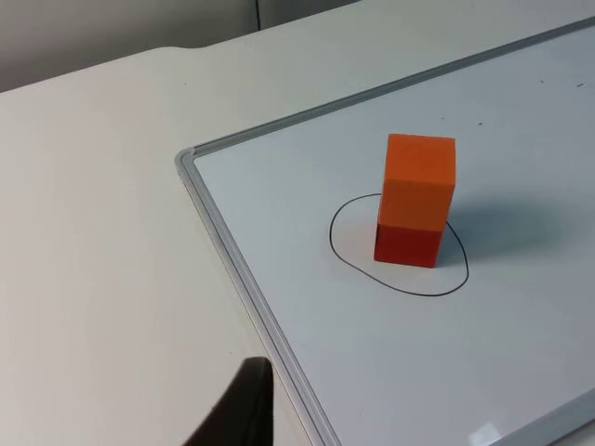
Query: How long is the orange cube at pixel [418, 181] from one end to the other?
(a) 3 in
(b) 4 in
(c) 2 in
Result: (b) 4 in
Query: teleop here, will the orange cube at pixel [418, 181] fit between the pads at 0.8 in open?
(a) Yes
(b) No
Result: (b) No
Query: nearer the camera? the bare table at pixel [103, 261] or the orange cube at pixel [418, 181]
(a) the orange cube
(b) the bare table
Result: (a) the orange cube
